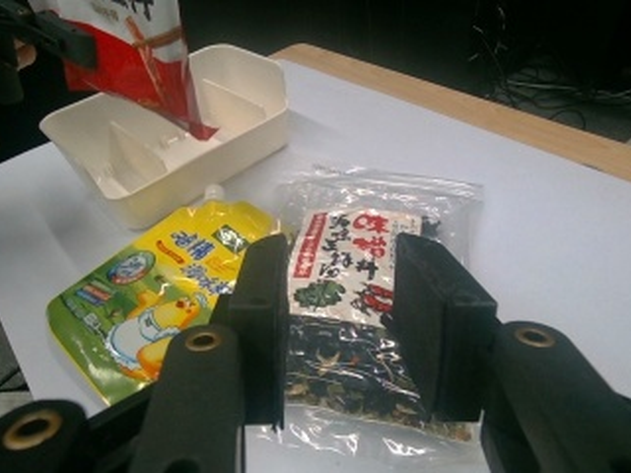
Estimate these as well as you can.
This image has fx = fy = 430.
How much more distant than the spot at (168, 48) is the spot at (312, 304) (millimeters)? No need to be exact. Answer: Approximately 63 mm
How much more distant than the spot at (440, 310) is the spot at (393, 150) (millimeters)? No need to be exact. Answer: Approximately 407 mm
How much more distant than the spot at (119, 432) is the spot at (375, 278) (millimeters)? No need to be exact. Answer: Approximately 258 mm
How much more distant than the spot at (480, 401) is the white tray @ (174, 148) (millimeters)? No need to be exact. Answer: Approximately 446 mm
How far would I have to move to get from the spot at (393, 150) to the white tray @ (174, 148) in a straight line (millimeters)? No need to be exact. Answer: Approximately 263 mm
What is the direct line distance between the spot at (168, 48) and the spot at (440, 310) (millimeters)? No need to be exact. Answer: Approximately 230 mm
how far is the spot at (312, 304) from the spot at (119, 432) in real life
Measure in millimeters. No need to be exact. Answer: Approximately 243 mm
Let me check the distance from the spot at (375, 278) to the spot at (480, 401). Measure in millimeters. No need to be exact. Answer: Approximately 244 mm
